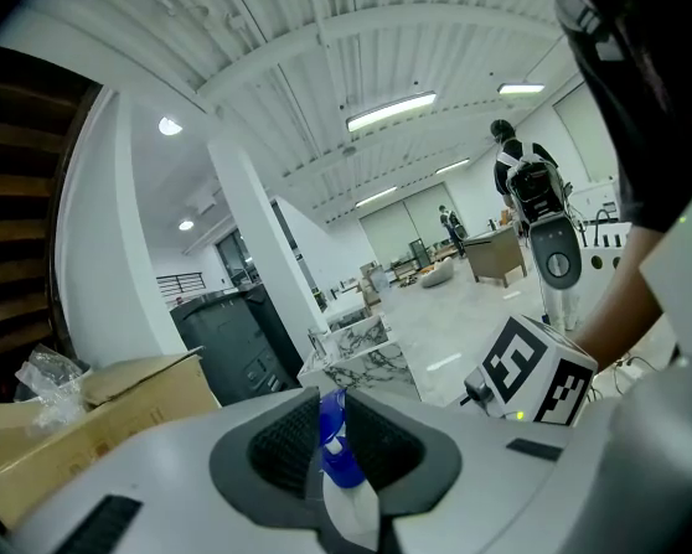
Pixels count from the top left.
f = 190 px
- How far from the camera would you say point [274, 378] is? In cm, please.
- 98 cm
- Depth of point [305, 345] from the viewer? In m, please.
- 1.26 m
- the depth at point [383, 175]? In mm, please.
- 4391 mm
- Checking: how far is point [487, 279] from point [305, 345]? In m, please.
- 3.28 m
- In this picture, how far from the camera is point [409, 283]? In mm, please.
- 4925 mm
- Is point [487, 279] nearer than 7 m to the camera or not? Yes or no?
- yes
